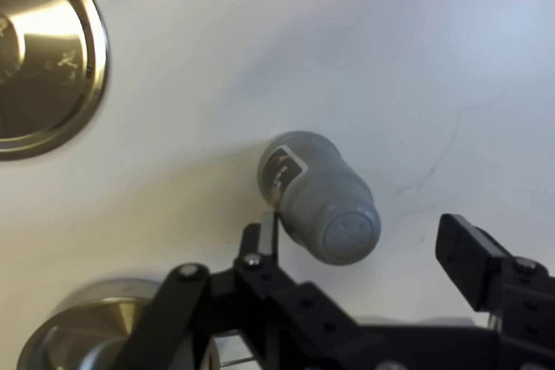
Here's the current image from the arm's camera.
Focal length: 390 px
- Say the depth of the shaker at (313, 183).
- Its depth is about 140 millimetres.
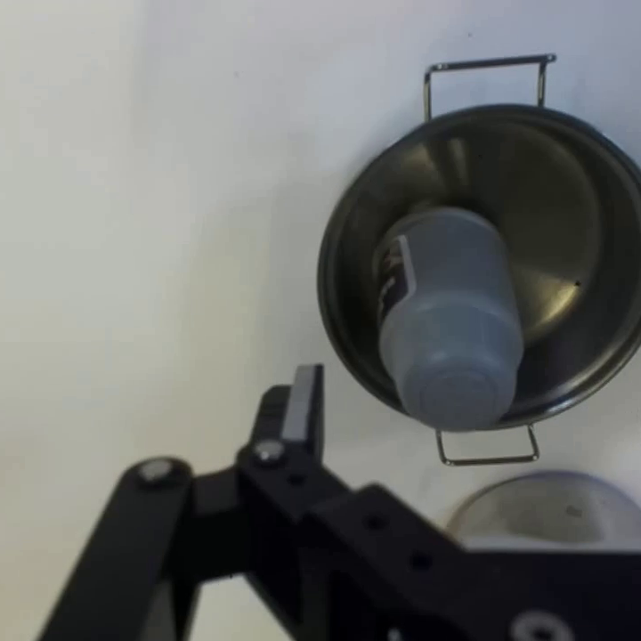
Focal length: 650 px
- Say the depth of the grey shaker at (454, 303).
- Its depth is about 170 millimetres.
